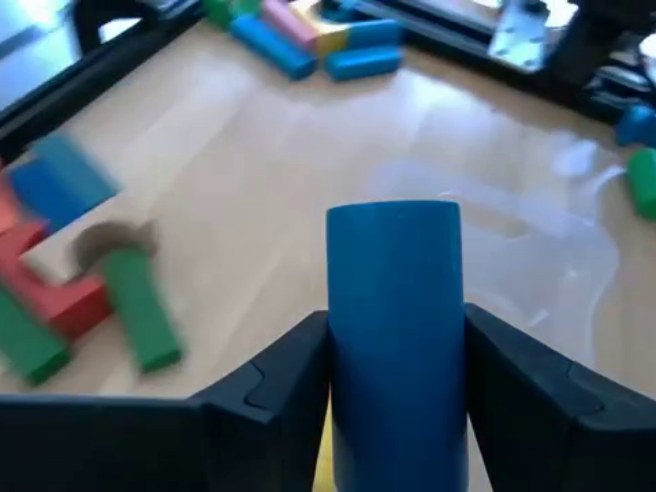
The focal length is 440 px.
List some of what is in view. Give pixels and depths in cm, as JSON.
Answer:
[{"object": "blue wooden cylinder block", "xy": [394, 328], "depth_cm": 8.5}]

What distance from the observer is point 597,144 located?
16.94 inches

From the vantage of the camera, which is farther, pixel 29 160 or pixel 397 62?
pixel 397 62

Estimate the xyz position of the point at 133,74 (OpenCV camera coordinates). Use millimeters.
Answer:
(-165, -145, 376)

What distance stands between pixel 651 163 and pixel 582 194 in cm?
6.9

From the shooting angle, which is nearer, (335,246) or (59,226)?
(335,246)

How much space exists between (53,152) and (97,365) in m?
0.152

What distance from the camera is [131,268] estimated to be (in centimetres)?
25.5

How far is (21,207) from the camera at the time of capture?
0.268m

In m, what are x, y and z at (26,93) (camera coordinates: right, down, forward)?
(-0.233, -0.118, 0.344)

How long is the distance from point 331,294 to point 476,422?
0.039 meters

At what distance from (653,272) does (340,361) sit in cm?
35.7

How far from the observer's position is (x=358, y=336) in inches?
3.45

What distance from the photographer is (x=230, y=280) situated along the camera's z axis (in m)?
0.277

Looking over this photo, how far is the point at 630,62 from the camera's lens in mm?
479

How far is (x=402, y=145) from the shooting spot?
0.379 metres

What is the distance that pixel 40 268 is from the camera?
0.229 metres

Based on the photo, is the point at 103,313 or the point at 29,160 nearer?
the point at 103,313
